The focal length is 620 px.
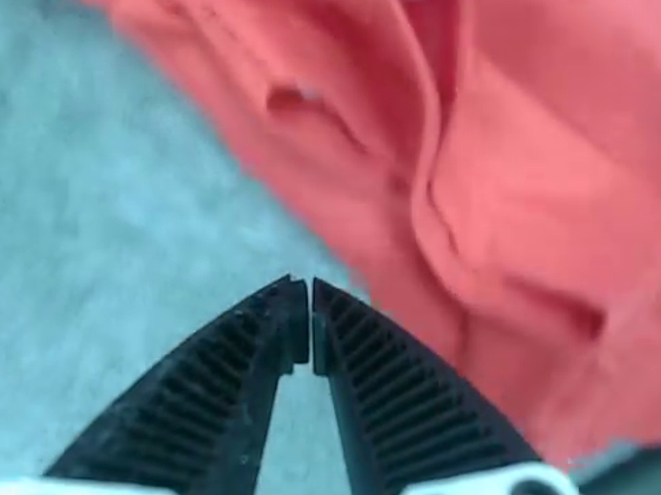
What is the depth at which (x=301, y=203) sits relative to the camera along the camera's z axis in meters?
0.154

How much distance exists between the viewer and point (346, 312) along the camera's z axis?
122 mm

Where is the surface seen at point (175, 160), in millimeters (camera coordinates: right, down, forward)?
(-38, -21, 153)

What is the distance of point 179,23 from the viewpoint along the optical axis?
0.133m

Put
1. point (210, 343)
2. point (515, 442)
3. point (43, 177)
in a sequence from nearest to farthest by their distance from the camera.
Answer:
point (515, 442) → point (210, 343) → point (43, 177)

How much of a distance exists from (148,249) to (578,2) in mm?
119

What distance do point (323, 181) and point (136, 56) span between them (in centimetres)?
5.2

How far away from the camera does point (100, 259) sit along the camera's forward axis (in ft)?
0.546

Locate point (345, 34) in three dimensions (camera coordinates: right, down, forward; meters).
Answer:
(0.003, -0.047, 0.135)

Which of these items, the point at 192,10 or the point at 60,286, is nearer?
the point at 192,10

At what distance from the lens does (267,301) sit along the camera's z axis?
125 millimetres

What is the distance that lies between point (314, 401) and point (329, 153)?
0.079 meters

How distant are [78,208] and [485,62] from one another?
10.7cm

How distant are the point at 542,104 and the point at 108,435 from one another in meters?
0.115

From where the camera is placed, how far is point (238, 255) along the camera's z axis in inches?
6.52

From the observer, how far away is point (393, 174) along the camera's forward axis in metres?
0.148

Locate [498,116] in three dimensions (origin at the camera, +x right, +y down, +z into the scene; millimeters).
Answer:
(40, -31, 144)

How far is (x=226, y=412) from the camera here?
0.095 metres

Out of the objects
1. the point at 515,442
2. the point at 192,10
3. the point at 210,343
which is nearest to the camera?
the point at 515,442

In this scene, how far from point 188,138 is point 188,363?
0.216 ft

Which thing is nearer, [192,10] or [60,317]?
[192,10]

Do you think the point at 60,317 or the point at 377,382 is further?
the point at 60,317

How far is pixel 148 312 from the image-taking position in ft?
0.571
